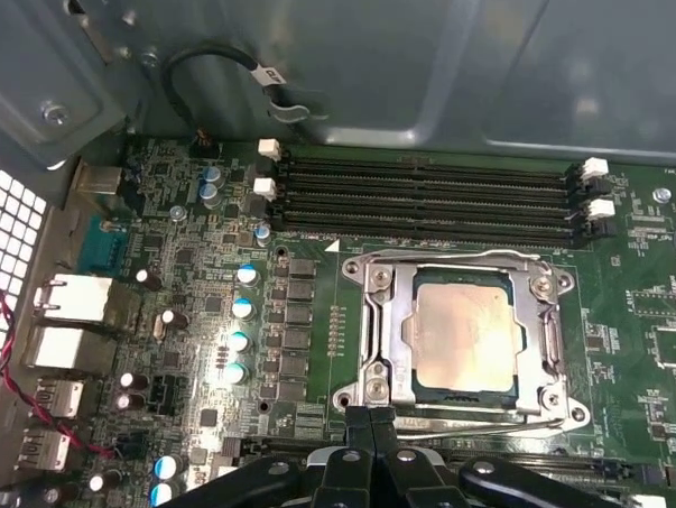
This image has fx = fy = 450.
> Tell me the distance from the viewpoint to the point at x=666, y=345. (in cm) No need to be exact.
~19 cm
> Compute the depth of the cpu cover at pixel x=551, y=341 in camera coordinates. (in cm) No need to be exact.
~18 cm
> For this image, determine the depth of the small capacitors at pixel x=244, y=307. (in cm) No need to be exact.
~18 cm
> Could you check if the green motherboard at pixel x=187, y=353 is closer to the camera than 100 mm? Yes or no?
no
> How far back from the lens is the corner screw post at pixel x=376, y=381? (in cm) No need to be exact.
~18 cm
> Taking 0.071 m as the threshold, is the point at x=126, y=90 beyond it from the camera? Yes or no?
yes
